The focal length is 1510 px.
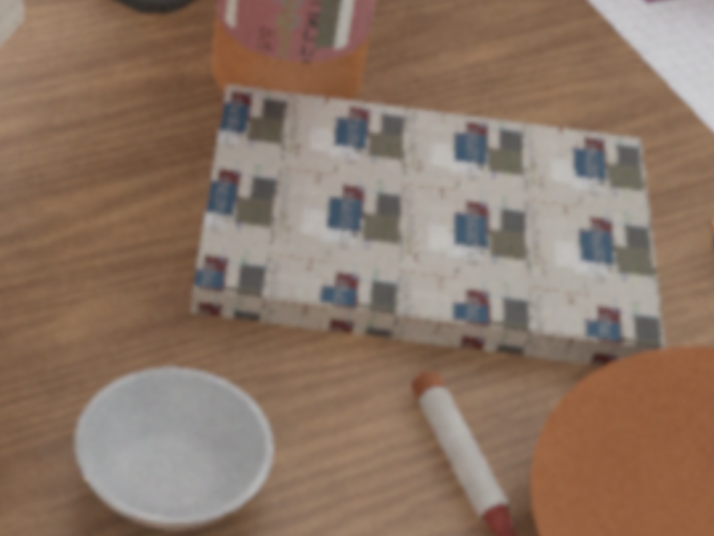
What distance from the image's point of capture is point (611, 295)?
2.531 ft

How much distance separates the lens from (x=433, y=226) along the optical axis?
0.790 m

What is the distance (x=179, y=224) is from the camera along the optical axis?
79.2 cm

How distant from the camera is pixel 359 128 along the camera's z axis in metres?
0.838

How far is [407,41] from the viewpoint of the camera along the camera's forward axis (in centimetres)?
93.2
